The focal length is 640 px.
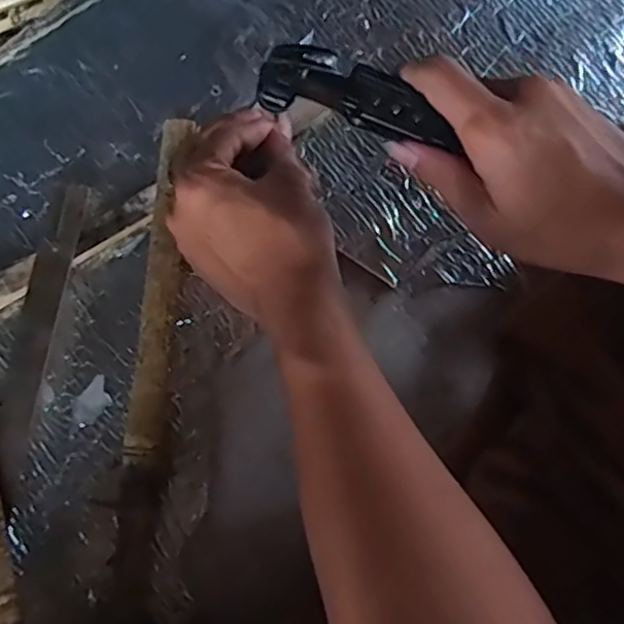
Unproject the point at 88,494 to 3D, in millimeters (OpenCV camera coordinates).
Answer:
(-125, 101, 355)

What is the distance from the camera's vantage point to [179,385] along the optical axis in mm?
371

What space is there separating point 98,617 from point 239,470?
4.15 inches

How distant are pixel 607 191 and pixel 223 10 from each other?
0.258m

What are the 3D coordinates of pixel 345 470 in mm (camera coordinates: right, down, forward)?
(13, 62, 256)

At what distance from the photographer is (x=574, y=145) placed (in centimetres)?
28.6

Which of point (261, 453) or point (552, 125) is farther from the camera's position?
point (261, 453)

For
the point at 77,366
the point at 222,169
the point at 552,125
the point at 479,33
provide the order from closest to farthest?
the point at 552,125, the point at 222,169, the point at 77,366, the point at 479,33

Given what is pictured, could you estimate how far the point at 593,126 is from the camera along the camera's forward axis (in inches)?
11.62

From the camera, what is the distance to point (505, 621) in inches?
8.46

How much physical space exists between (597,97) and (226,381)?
290mm

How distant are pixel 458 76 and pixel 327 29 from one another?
5.91 inches

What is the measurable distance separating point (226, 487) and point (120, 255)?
0.149 meters

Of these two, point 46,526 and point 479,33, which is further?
point 479,33

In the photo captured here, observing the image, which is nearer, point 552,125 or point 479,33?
point 552,125

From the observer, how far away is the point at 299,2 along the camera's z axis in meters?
0.407

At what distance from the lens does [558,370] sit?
0.327 m

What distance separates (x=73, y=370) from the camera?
368mm

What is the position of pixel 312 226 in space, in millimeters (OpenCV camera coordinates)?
(0, -45, 334)

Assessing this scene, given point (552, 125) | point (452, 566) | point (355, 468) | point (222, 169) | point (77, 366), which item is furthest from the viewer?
point (77, 366)

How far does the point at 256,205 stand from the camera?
12.78 inches

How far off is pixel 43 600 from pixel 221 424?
12.9 centimetres

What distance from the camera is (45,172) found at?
1.263 ft
